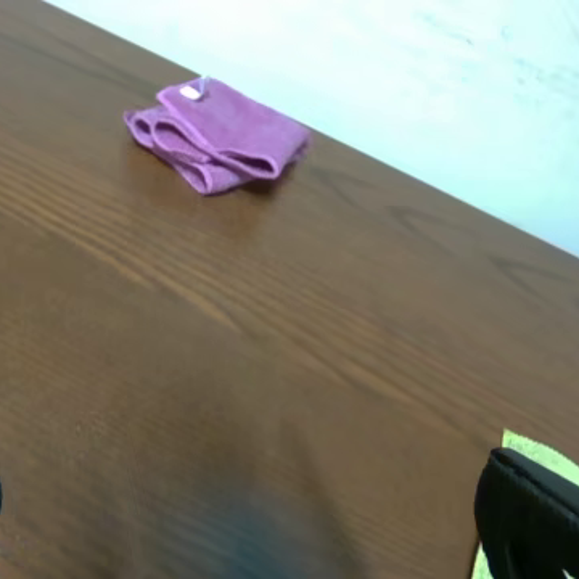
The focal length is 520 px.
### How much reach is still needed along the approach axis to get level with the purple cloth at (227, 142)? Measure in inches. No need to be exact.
14

